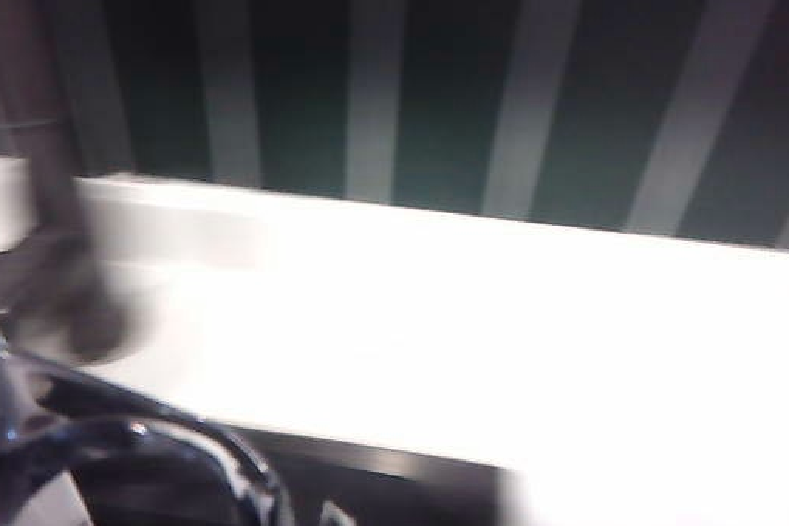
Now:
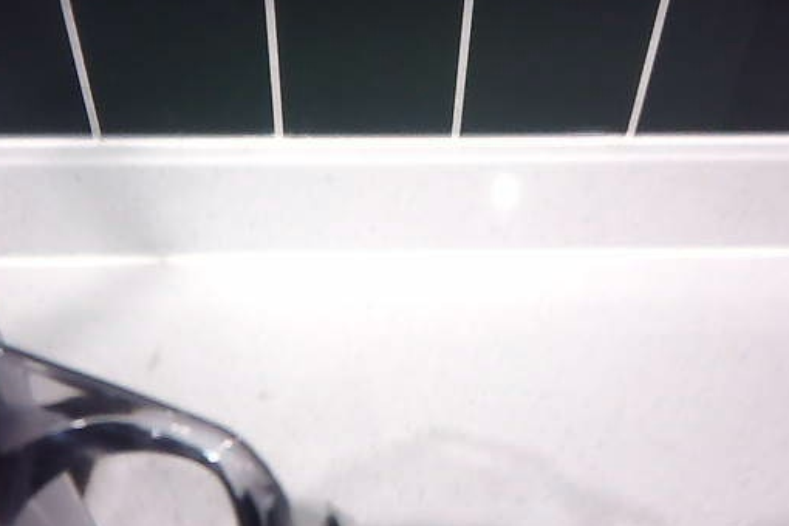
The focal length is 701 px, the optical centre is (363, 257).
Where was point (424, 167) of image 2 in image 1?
[776, 275]
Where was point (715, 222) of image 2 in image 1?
out of view
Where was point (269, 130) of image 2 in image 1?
[645, 228]
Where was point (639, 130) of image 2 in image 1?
out of view
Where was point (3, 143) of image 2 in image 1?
[435, 215]
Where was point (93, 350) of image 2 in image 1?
[497, 385]
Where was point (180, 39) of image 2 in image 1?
[598, 160]
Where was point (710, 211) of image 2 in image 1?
out of view
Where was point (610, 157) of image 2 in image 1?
out of view
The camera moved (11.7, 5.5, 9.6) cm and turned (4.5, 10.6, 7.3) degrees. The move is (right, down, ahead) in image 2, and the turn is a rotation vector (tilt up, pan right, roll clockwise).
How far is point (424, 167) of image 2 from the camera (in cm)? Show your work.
Match in image 1: (776, 275)
Lens distortion: small
Corrected for the turn = (776, 275) rotated by (-4.5, -10.6, -7.3) degrees = (620, 286)
Parallax in x = 620 − 424 = 196 px
Pixels from centre = 620 − 363 = 257 px
Depth = (focal length × move right − pixels from centre × move ahead) / parallax = (701 × 11.7 − 257 × 9.6) / 196 = (8201.7 − 2467.2) / 196 = 5734.5 / 196 = 29.3 cm
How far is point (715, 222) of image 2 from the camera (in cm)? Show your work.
Match in image 1: out of view, so can't triangulate
Estimated depth ≈ 32.1 cm
